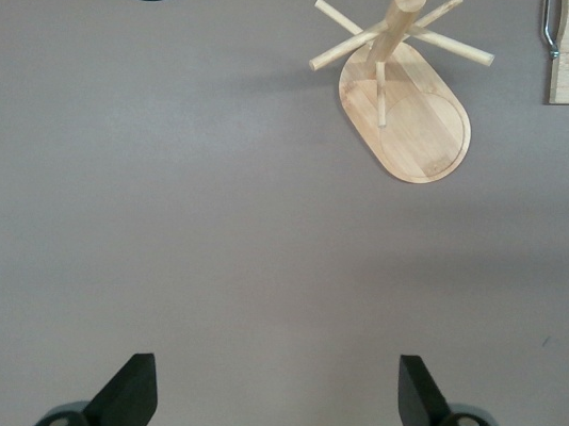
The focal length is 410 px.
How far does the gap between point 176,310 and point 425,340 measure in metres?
0.40

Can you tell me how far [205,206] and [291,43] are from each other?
10.71 inches

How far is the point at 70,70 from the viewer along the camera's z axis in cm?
63.6

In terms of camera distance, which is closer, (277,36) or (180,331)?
(277,36)

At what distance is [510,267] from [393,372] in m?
0.24

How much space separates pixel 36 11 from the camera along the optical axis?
0.63m

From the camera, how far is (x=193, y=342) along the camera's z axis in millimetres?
677

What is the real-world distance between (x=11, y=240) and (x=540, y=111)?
0.84m

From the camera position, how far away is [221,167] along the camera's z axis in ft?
2.07

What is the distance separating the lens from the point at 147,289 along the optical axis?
0.67m

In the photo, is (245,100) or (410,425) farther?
(245,100)

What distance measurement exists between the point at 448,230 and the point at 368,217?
12.2cm

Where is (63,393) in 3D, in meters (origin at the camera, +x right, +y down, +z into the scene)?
(-0.379, 0.311, 0.714)

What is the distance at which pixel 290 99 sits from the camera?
0.61 metres

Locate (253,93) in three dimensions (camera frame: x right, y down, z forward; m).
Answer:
(-0.046, -0.176, 0.612)

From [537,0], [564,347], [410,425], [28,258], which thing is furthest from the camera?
[28,258]

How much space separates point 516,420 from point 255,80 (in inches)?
26.56

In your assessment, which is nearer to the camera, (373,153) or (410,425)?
(410,425)

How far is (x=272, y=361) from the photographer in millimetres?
668

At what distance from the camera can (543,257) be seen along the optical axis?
0.60m

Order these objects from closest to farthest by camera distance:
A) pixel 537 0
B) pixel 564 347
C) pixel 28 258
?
pixel 537 0 → pixel 564 347 → pixel 28 258

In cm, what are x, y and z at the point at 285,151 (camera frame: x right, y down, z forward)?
(0.1, -9.1, 61.9)

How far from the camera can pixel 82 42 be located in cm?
62.8
